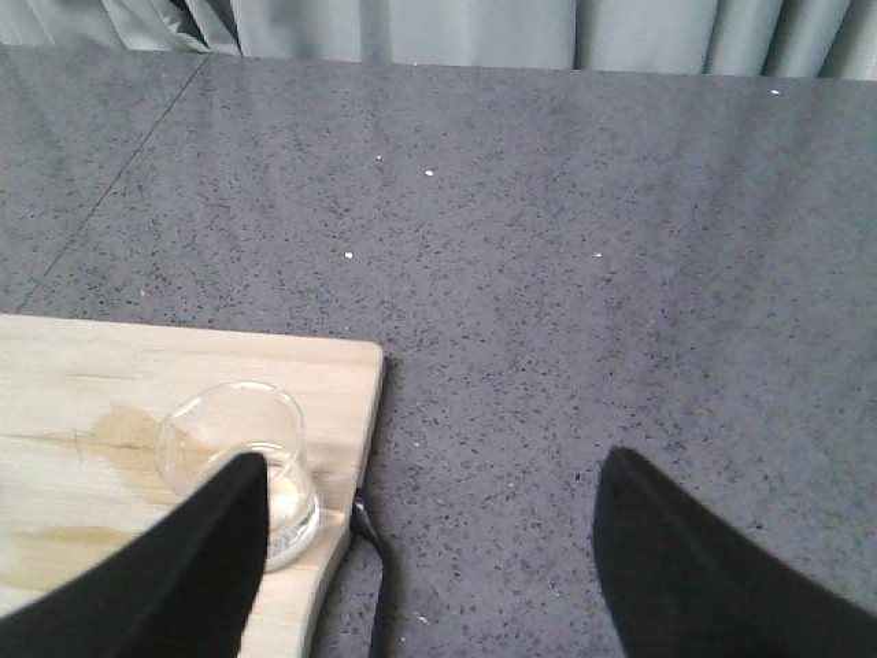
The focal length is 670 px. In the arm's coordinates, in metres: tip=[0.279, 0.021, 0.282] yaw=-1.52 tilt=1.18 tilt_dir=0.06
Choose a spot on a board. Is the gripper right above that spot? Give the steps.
Board: pixel (89, 390)
Going straight down, the gripper lands: below the picture
Offset right in the picture ~ -0.173 m
Offset up in the picture ~ 0.150 m
Picture right, in the arm's axes = (cos(yaw), sin(yaw)) = (cos(-1.52), sin(-1.52)) = (0.051, -0.999)
Picture up, in the arm's axes = (-sin(yaw), cos(yaw)) = (0.999, 0.051)
Move = offset right * picture right + offset up * picture up = -0.173 * (0.051, -0.999) + 0.150 * (0.999, 0.051) = (0.141, 0.180) m
New position = tip + move = (0.279, 0.021) + (0.141, 0.180) = (0.420, 0.201) m
Distance to move = sqrt(0.141**2 + 0.180**2) = 0.229 m
Lined up (within 0.02 m)? 0.229 >= 0.02, so no
